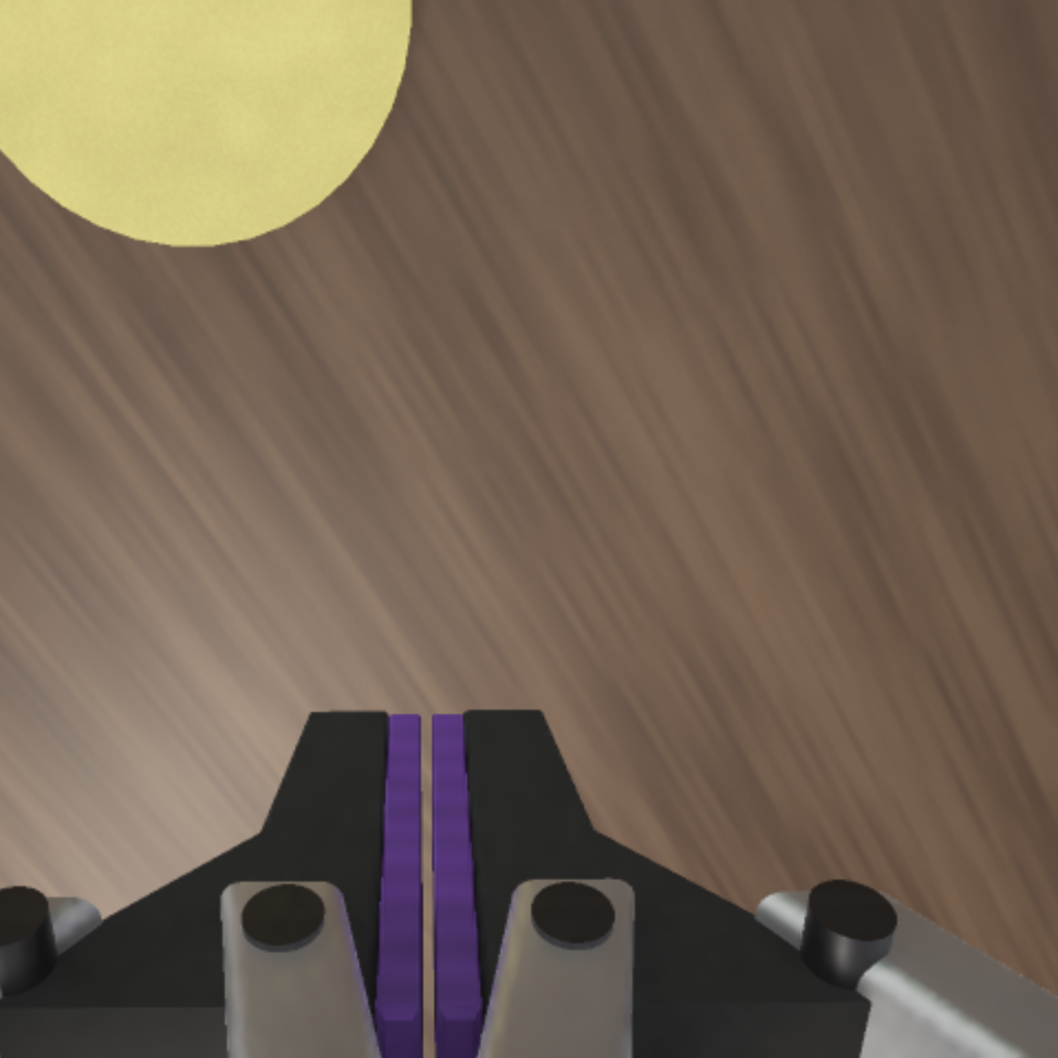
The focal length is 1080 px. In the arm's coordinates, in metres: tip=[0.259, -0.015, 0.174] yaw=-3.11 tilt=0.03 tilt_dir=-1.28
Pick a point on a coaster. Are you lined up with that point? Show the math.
Coaster: pixel (181, 104)
Going straight down, the gripper lands at: (427, 355)
Gap right in the picture ≈ -0.046 m
Gap up in the picture ≈ 0.049 m
Picture right, in the arm's axes = (cos(yaw), sin(yaw)) = (cos(-3.11), sin(-3.11)) = (-1.000, -0.032)
Picture up, in the arm's axes = (-sin(yaw), cos(yaw)) = (0.032, -1.000)
Move = gap right × picture right + gap up × picture up = -0.046 × (-1.000, -0.032) + 0.049 × (0.032, -1.000) = (0.048, -0.048) m
Goal = tip + move = (0.259, -0.015) + (0.048, -0.048) = (0.307, -0.063) m
Length of the move = √(0.048² + (-0.048)²) = 0.068 m
Lined up (within 0.02 m)? 0.068 ≥ 0.02, so no
